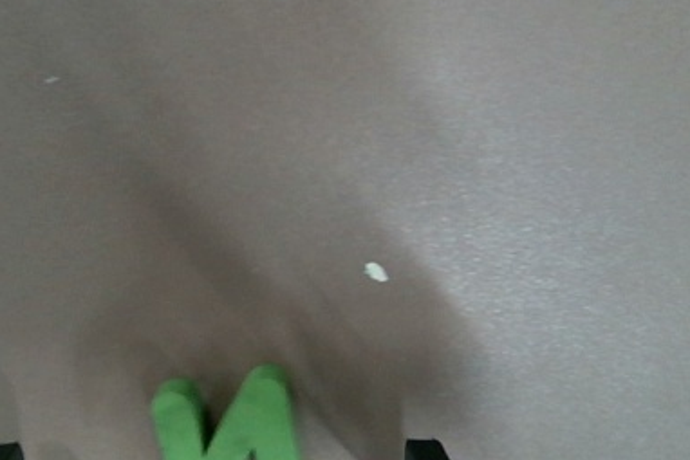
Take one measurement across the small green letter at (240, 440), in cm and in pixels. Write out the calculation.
Real span ~ 2.9 cm
Opposite edges: (160, 454), (292, 432)
Span in the image = sqrt((292 - 160)**2 + (454 - 432)**2) = 134 px
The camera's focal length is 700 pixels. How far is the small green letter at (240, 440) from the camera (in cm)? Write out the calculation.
Depth = focal length * real span / span in the image = 700 * 2.9 / 134 = 15.1 cm
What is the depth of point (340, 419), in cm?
15.6
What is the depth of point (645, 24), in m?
0.139
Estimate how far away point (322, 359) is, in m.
0.154
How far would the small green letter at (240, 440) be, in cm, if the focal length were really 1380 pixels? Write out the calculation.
Depth = focal length * real span / span in the image = 1380 * 2.9 / 134 = 29.9 cm
